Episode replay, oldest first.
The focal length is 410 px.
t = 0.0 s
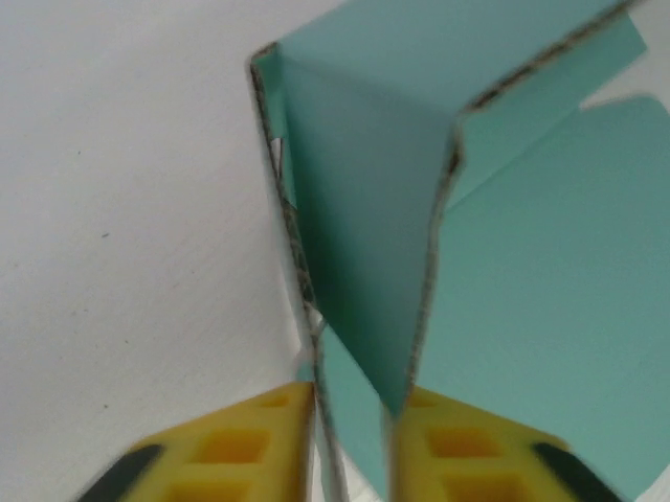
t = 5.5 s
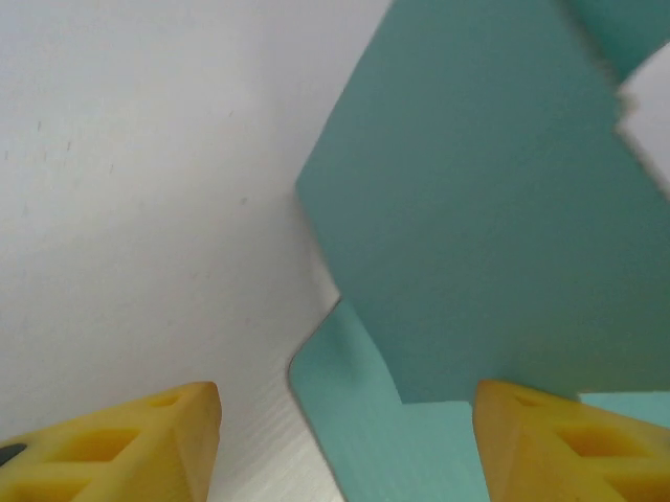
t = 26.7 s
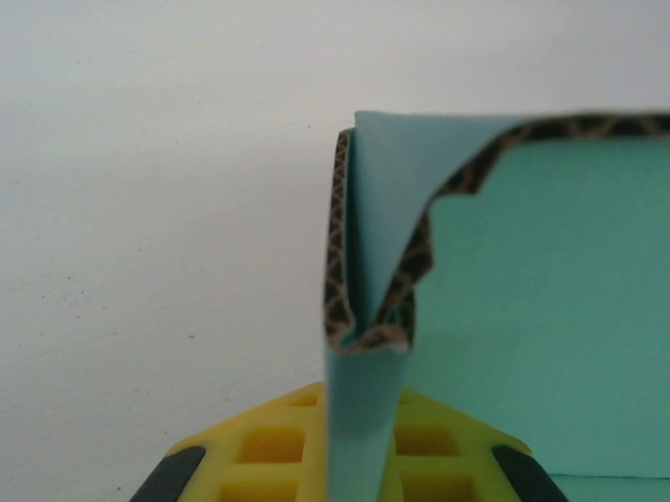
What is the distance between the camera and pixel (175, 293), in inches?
Somewhere near 7.6 inches.
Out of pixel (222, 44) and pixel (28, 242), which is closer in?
That would be pixel (28, 242).
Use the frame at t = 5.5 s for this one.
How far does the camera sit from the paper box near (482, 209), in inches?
I'd say 3.2 inches.
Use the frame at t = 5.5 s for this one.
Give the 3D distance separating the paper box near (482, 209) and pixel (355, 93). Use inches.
Just about 1.7 inches.
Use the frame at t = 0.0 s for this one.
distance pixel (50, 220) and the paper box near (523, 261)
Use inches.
Somewhere around 7.2 inches.
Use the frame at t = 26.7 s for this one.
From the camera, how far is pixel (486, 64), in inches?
13.4 inches, roughly.
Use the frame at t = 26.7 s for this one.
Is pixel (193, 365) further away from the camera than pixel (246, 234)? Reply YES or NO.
NO
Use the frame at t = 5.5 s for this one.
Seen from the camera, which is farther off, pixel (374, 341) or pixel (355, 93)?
My answer is pixel (374, 341).
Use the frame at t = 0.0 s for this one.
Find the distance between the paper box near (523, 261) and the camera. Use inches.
6.4 inches, roughly.
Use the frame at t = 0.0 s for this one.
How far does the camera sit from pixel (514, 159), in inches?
Its depth is about 6.5 inches.
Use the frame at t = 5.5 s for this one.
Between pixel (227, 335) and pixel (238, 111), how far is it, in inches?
Estimated: 3.1 inches.
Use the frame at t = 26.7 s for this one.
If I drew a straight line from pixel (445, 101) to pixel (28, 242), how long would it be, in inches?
About 10.8 inches.
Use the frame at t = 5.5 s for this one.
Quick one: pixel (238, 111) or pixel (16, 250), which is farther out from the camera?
Probably pixel (238, 111).
